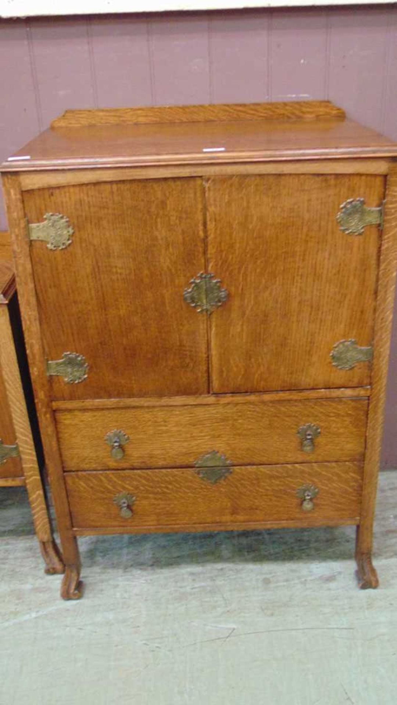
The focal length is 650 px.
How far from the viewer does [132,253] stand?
147 centimetres

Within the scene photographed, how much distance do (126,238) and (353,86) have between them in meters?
0.95

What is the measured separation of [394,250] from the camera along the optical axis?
148cm

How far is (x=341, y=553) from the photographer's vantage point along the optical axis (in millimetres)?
1998

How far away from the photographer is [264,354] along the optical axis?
5.22ft

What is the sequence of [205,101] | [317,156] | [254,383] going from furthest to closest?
1. [205,101]
2. [254,383]
3. [317,156]

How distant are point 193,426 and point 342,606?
0.67 m

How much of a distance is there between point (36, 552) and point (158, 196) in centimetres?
124

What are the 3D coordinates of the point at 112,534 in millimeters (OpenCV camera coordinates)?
(-242, 513, 1826)

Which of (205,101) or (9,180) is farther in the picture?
(205,101)

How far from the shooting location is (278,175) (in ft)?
4.60

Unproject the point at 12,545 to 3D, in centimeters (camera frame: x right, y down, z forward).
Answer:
(-60, 62, 208)

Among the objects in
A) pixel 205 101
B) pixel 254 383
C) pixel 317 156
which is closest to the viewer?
pixel 317 156

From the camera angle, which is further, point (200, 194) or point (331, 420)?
point (331, 420)

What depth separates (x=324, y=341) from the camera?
158 cm

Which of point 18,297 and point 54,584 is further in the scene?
point 54,584

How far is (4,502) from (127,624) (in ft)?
2.40

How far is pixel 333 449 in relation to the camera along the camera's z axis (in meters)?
1.72

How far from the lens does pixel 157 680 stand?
163cm

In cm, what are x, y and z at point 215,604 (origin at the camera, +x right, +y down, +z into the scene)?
(5, 71, 183)

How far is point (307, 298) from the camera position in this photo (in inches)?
60.2

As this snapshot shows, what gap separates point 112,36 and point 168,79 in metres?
0.20

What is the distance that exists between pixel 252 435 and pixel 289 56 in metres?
1.11
